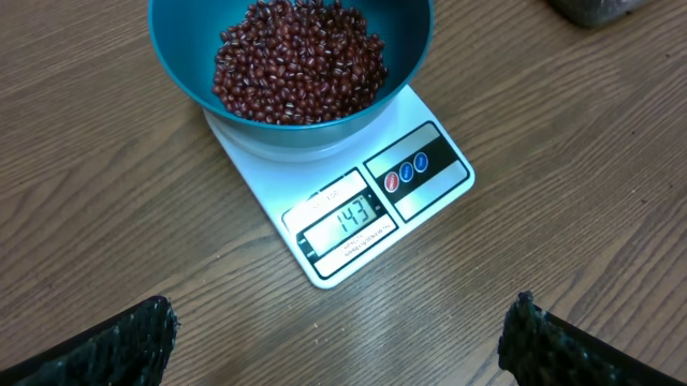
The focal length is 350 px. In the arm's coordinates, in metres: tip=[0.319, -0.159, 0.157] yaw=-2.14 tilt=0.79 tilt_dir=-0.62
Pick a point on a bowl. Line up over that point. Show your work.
Bowl: pixel (187, 21)
Going straight down, the gripper lands at: (331, 315)
Offset right in the picture ≈ -0.100 m
Offset up in the picture ≈ 0.181 m
Picture right, in the arm's axes = (cos(yaw), sin(yaw)) = (cos(-2.14), sin(-2.14)) = (-0.539, -0.842)
Picture up, in the arm's axes = (-sin(yaw), cos(yaw)) = (0.842, -0.539)
Move = offset right × picture right + offset up × picture up = -0.100 × (-0.539, -0.842) + 0.181 × (0.842, -0.539) = (0.206, -0.013) m
Target = tip + move = (0.319, -0.159) + (0.206, -0.013) = (0.525, -0.172) m
Distance to move = √(0.206² + (-0.013)²) = 0.206 m
Lined up before the move (within 0.02 m)? 0.206 ≥ 0.02, so no
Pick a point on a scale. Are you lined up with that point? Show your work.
Scale: pixel (347, 193)
Going straight down, the gripper lands at: (331, 315)
Offset right in the picture ≈ 0.009 m
Offset up in the picture ≈ 0.086 m
Picture right, in the arm's axes = (cos(yaw), sin(yaw)) = (cos(-2.14), sin(-2.14)) = (-0.539, -0.842)
Picture up, in the arm's axes = (-sin(yaw), cos(yaw)) = (0.842, -0.539)
Move = offset right × picture right + offset up × picture up = 0.009 × (-0.539, -0.842) + 0.086 × (0.842, -0.539) = (0.068, -0.054) m
Target = tip + move = (0.319, -0.159) + (0.068, -0.054) = (0.387, -0.213) m
Distance to move = √(0.068² + (-0.054)²) = 0.087 m
Lined up (within 0.02 m)? 0.087 ≥ 0.02, so no
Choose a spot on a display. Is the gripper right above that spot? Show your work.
Display: pixel (347, 220)
Going straight down, the gripper lands at: (331, 315)
Offset right in the picture ≈ 0.010 m
Offset up in the picture ≈ 0.067 m
Picture right, in the arm's axes = (cos(yaw), sin(yaw)) = (cos(-2.14), sin(-2.14)) = (-0.539, -0.842)
Picture up, in the arm's axes = (-sin(yaw), cos(yaw)) = (0.842, -0.539)
Move = offset right × picture right + offset up × picture up = 0.010 × (-0.539, -0.842) + 0.067 × (0.842, -0.539) = (0.051, -0.045) m
Target = tip + move = (0.319, -0.159) + (0.051, -0.045) = (0.370, -0.204) m
Distance to move = √(0.051² + (-0.045)²) = 0.068 m
Lined up (within 0.02 m)? 0.068 ≥ 0.02, so no
